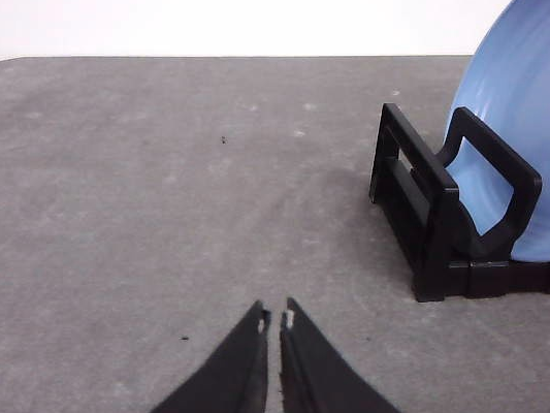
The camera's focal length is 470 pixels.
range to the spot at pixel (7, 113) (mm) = 514
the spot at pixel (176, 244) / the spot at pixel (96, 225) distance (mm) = 65
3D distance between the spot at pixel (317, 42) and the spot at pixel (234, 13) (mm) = 126
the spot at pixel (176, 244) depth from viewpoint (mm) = 325
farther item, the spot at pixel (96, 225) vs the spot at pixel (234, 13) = spot at pixel (234, 13)
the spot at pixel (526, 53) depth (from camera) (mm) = 335
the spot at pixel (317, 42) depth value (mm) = 687
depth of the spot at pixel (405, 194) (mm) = 309
